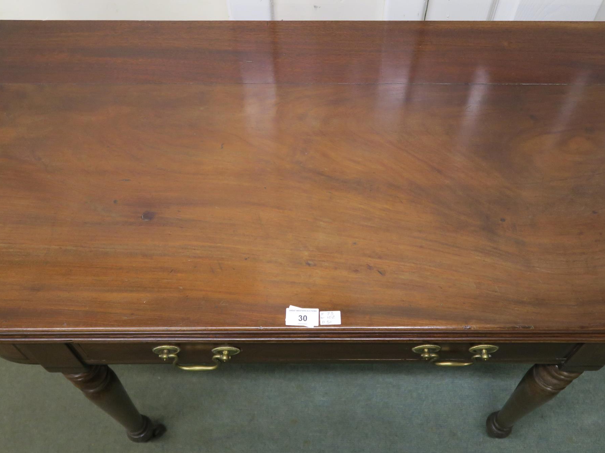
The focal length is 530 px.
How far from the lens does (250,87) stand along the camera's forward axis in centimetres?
95

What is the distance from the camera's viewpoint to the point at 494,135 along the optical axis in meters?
0.88

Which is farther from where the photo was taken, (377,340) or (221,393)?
(221,393)

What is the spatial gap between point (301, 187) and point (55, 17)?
0.82 metres

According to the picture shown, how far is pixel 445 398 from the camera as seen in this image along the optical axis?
52.7 inches

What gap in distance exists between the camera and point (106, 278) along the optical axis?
763mm

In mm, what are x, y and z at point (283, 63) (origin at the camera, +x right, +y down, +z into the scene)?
(-35, -301, 975)

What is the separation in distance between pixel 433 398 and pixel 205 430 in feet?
1.90

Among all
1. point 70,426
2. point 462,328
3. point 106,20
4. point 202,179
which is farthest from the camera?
point 70,426

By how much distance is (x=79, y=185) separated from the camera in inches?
33.5

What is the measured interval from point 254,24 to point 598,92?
0.65 m

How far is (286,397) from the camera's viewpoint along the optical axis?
1357mm

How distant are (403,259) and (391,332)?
11 centimetres

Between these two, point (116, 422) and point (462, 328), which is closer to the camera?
point (462, 328)

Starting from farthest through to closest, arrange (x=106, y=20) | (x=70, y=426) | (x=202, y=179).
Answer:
(x=70, y=426) → (x=106, y=20) → (x=202, y=179)

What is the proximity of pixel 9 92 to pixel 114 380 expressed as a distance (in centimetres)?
56

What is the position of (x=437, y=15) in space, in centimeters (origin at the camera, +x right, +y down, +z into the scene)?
(30, -47, 117)

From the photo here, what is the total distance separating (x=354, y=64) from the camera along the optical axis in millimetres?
970

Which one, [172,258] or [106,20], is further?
[106,20]

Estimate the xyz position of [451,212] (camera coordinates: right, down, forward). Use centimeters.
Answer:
(23, -2, 81)

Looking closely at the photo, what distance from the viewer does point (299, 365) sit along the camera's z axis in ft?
4.60

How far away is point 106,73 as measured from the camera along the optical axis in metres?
0.97

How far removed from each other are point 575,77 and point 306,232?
580 millimetres
